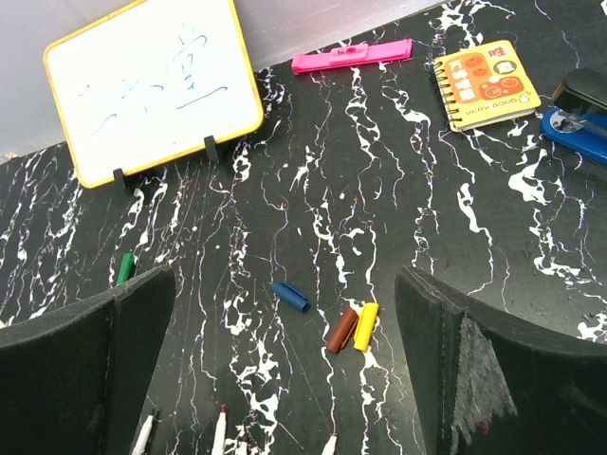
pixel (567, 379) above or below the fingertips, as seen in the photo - below
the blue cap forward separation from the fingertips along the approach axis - 0.104 meters
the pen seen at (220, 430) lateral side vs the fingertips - left
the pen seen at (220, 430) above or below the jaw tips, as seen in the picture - below
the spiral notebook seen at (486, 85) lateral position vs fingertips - 0.200 meters to the right
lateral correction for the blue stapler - right
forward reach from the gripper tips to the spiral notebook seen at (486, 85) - 0.273 meters
